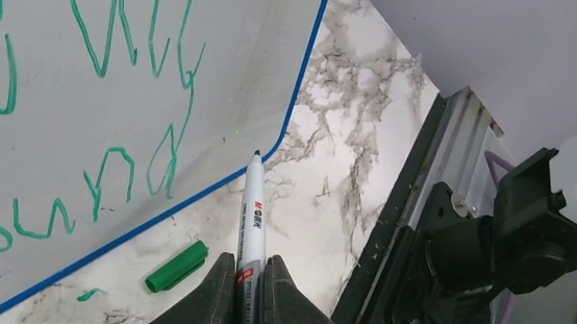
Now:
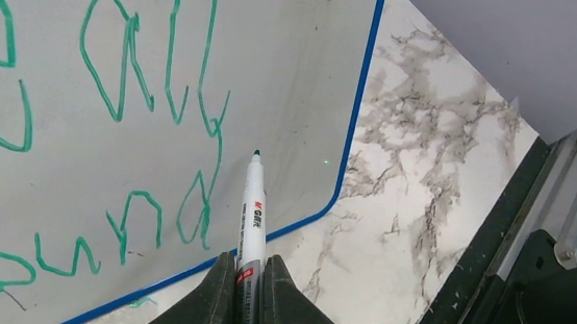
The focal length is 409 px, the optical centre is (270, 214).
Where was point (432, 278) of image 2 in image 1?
[358, 235]
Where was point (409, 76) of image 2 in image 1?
[331, 32]
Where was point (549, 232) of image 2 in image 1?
[447, 184]
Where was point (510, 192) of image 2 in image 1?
[417, 146]
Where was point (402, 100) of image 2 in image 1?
[326, 58]
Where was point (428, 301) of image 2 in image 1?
[356, 257]
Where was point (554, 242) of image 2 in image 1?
[451, 192]
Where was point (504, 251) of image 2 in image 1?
[413, 203]
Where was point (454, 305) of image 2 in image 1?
[374, 256]
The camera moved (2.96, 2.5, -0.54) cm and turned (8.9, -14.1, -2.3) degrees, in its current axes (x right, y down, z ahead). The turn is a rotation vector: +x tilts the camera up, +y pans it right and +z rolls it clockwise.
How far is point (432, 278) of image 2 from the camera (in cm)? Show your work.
Match in image 1: (358, 235)
Lens distortion: small
Without the rotation = (358, 235) rotated by (-8.9, 14.1, 2.3) degrees = (473, 311)
Disparity in x = 473 − 432 = 41 px
Pixels from centre = 473 − 270 = 203 px
Depth = (focal length × move right − pixels from centre × move ahead) ÷ disparity = (409 × 2.96 − 203 × (-0.54)) ÷ 41 = (1210.64 − (-109.62)) ÷ 41 = 1320.26 ÷ 41 = 32.2 cm
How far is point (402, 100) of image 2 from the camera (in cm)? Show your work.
Match in image 1: (326, 58)
Lens distortion: small
Without the rotation = (326, 58) rotated by (-8.9, 14.1, 2.3) degrees = (434, 124)
Disparity in x = 434 − 402 = 32 px
Pixels from centre = 434 − 270 = 164 px
Depth = (focal length × move right − pixels from centre × move ahead) ÷ disparity = (409 × 2.96 − 164 × (-0.54)) ÷ 32 = (1210.64 − (-88.56)) ÷ 32 = 1299.2 ÷ 32 = 40.6 cm
